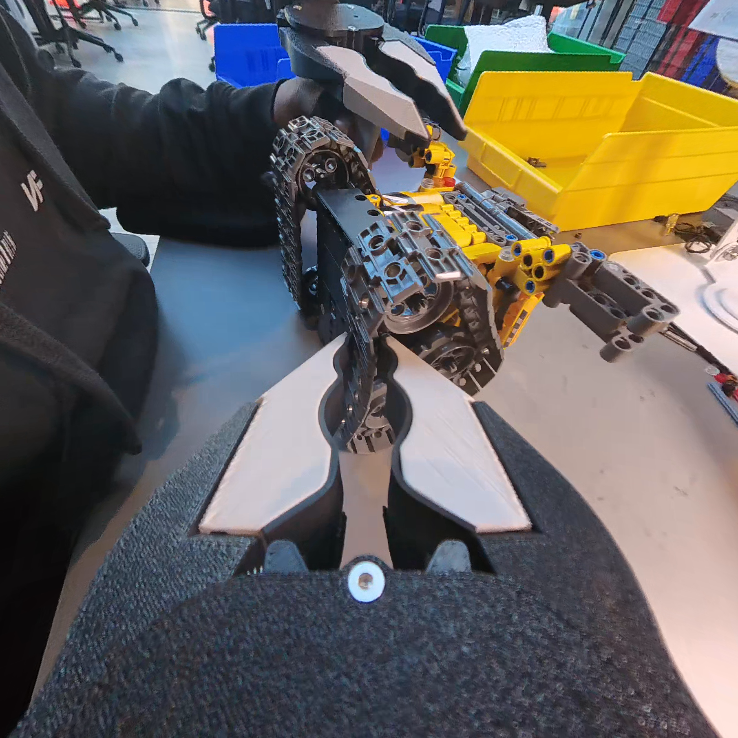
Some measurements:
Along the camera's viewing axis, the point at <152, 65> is 310 cm out.
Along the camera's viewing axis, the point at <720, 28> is 25 cm out.
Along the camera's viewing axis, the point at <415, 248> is 11 cm out.
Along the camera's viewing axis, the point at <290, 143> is 17 cm out.
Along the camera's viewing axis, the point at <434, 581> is 5 cm out.
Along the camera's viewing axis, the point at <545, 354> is 26 cm out.
